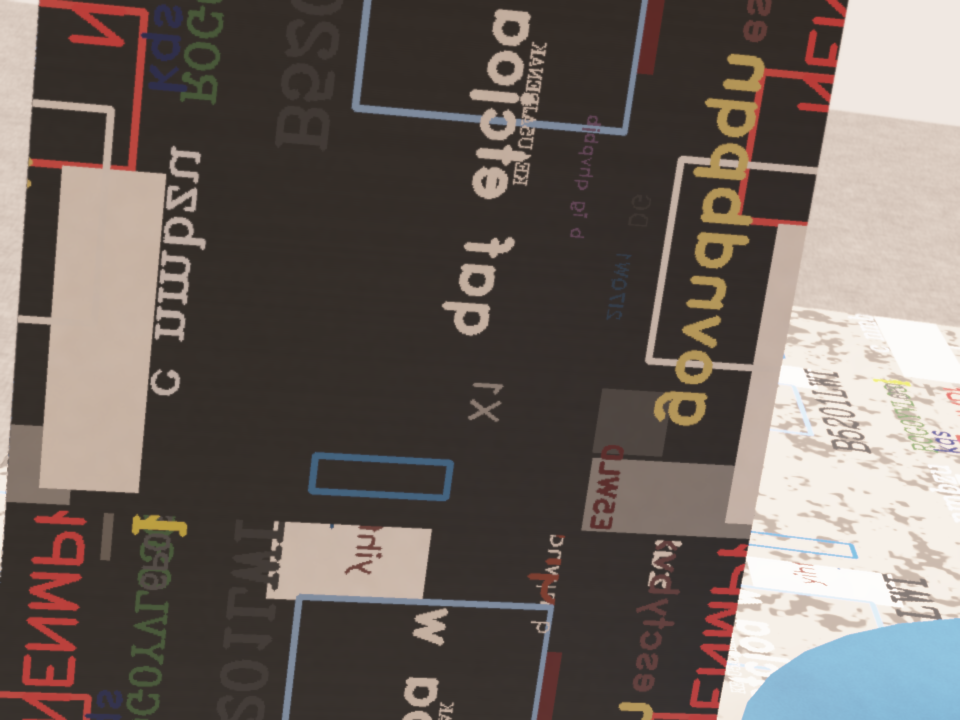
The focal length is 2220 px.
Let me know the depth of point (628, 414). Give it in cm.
approx. 54.3 centimetres

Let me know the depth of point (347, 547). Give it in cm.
approx. 54.2 centimetres

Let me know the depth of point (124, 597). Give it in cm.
approx. 53.6 centimetres

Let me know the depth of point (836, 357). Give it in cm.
approx. 105.6 centimetres

